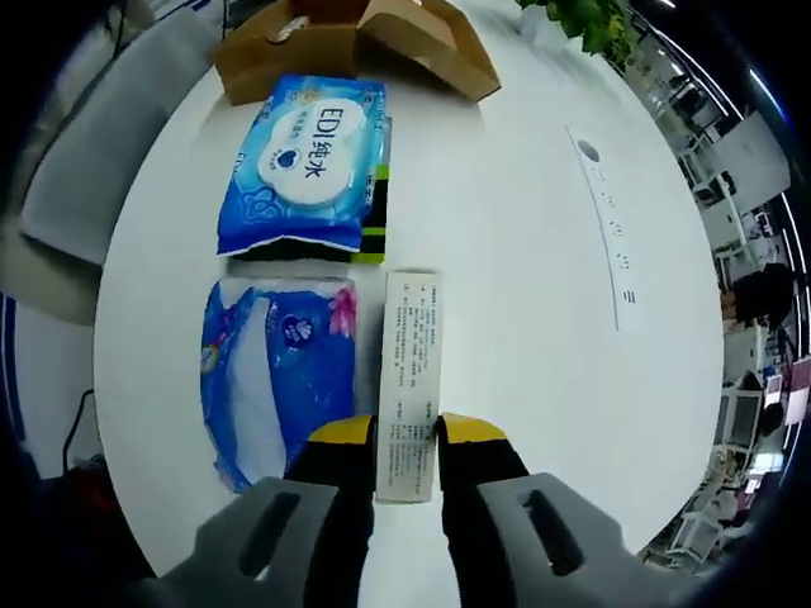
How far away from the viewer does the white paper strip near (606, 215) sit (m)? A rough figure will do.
It's about 0.25 metres away.
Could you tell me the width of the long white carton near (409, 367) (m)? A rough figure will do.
I'd say 0.03 metres.
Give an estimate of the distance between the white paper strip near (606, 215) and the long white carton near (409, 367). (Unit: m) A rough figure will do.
I'd say 0.31 metres.
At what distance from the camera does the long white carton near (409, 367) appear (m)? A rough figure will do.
Roughly 0.12 metres.
